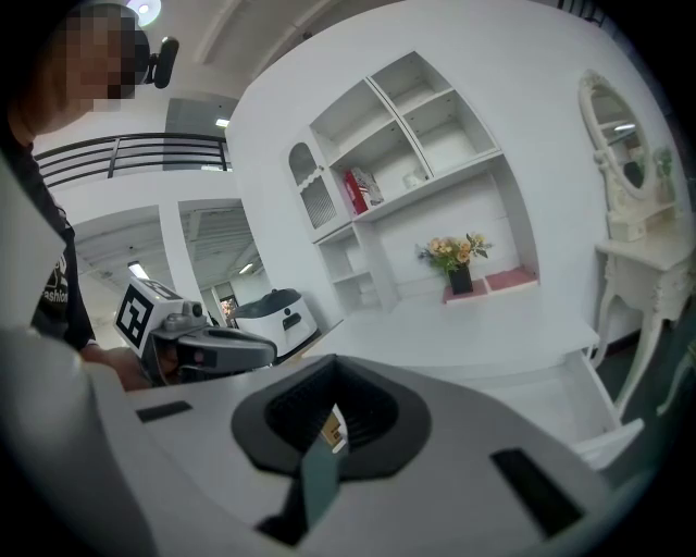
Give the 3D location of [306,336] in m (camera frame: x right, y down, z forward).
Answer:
(-0.268, 0.431, 1.167)

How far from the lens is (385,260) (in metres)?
0.953

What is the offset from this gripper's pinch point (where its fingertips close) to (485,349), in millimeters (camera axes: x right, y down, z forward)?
(380, 132, 221)

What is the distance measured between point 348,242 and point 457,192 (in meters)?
0.711

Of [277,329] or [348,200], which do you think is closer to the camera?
[348,200]

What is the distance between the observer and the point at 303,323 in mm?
1190

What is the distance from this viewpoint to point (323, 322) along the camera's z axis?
148.8cm

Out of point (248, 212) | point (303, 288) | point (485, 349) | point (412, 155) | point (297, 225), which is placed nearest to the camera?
point (485, 349)

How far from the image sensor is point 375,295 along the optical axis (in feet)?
3.600

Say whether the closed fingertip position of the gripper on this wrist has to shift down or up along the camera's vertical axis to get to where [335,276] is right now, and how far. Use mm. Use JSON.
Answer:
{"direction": "up", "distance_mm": 64}

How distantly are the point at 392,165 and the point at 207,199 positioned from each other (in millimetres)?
1967

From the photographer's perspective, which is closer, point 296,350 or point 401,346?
point 401,346

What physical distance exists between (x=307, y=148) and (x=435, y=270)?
1010mm

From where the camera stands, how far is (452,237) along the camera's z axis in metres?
0.744

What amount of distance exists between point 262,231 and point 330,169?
121.3 centimetres

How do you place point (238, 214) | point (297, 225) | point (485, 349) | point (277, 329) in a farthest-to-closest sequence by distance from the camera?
1. point (238, 214)
2. point (297, 225)
3. point (277, 329)
4. point (485, 349)

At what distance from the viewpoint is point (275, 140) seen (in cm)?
117.5

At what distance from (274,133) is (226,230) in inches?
88.14

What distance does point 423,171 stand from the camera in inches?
23.95

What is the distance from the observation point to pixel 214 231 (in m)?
2.481

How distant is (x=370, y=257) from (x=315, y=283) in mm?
702

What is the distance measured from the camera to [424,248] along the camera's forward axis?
77.7 centimetres

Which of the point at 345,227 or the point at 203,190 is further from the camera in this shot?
the point at 203,190

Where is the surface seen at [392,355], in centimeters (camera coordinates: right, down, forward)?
(16.3, 25.1, 49.7)

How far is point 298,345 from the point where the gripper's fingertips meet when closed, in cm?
111.0

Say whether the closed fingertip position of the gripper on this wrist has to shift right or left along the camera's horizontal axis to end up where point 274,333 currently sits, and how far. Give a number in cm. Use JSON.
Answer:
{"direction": "left", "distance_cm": 43.4}

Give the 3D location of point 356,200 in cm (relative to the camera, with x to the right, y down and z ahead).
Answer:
(7.2, -40.7, 80.7)
